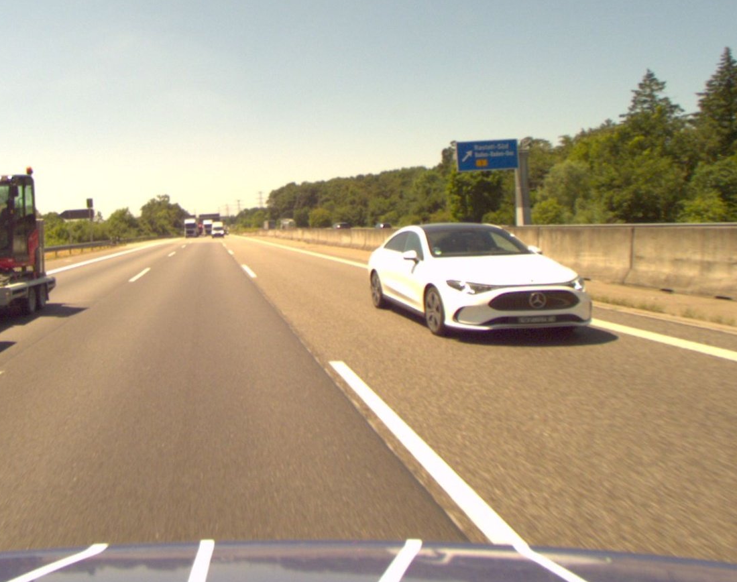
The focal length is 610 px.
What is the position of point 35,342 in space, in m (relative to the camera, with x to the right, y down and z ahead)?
(-5.01, 0.83, 8.29)

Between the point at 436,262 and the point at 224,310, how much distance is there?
4086 mm

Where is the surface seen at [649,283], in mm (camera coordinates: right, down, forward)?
(4885, -218, 13249)

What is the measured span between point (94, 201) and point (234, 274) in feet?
134

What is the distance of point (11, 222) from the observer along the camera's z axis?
33.3 ft

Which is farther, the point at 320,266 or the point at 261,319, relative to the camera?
the point at 320,266

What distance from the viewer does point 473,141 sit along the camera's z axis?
59.4m

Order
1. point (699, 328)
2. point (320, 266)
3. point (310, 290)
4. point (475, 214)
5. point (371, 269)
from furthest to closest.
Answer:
point (475, 214), point (320, 266), point (310, 290), point (371, 269), point (699, 328)

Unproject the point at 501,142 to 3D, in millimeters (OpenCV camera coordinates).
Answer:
(11011, -13747, 60130)

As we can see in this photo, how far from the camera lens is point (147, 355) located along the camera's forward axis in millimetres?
7658

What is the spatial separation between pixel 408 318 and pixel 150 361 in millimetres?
4989

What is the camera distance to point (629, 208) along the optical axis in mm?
58619

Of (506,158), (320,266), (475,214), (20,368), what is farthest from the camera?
(475,214)

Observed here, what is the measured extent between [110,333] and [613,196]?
180 feet

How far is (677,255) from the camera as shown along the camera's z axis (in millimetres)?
12715

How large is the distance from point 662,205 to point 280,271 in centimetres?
4441

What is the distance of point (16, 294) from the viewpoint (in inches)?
373

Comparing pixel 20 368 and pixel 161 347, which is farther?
pixel 161 347

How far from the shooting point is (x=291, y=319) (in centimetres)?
1067

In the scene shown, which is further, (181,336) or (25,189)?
(25,189)

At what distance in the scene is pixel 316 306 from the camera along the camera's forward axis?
12.4m

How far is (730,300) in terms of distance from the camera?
1148cm

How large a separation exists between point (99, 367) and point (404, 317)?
5.55 metres
